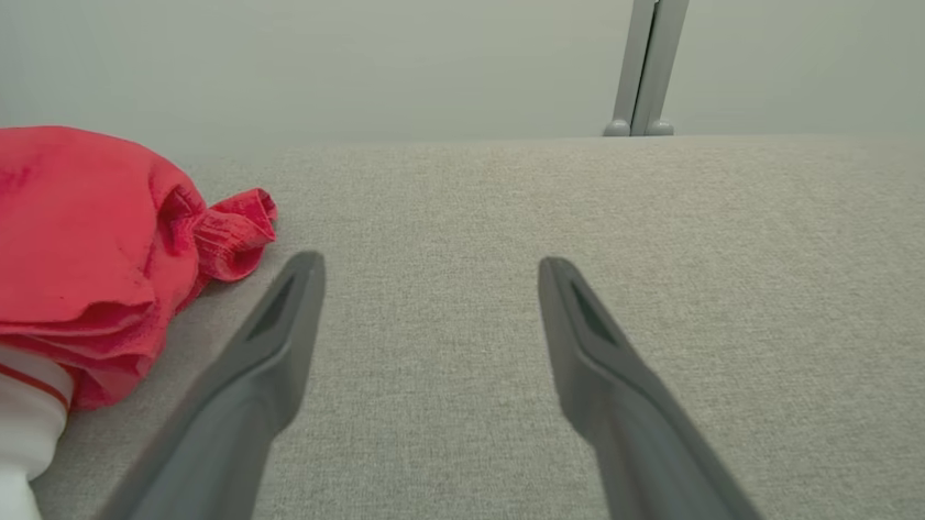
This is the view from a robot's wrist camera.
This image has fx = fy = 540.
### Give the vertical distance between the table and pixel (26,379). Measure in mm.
30

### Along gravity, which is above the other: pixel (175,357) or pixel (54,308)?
pixel (54,308)

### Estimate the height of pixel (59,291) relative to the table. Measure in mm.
89

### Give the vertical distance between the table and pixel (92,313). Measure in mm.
79

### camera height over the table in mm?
207

